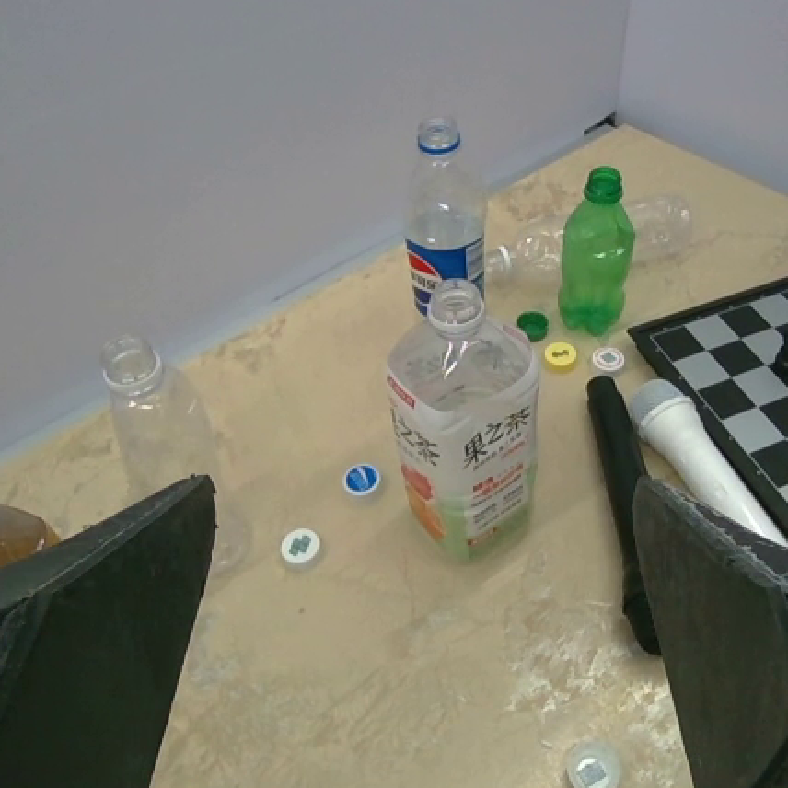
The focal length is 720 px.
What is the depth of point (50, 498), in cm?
58.2
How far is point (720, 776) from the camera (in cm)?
10.1
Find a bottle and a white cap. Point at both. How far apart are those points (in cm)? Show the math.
Bottle: at (463, 370), depth ~ 40.4 cm
White cap: at (593, 766), depth ~ 42.8 cm
Gap in the image plane ~ 25.0 cm
Depth gap = 42.8 - 40.4 = 2.4 cm
Straight-line distance = sqrt(gap in the image plane**2 + depth gap**2) = sqrt(25.0**2 + 2.4**2) = 25.1 cm
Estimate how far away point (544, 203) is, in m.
0.83
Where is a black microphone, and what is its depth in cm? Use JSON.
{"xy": [615, 433], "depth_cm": 55.7}
